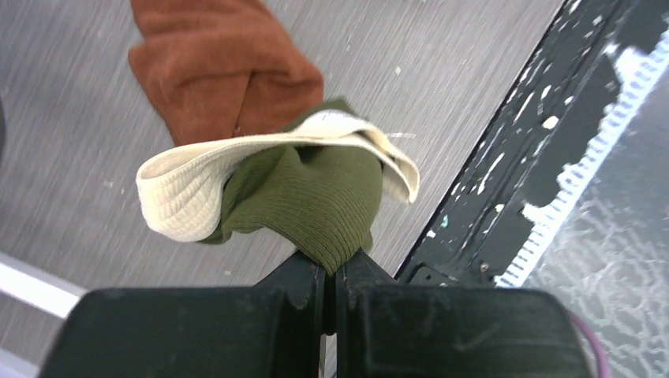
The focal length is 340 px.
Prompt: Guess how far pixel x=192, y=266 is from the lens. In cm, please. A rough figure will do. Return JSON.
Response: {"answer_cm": 39}

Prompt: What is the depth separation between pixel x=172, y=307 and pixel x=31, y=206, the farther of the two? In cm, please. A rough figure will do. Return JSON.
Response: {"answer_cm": 35}

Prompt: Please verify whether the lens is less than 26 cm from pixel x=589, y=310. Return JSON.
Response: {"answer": false}

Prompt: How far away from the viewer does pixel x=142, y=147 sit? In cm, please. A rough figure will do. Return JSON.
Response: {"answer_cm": 37}

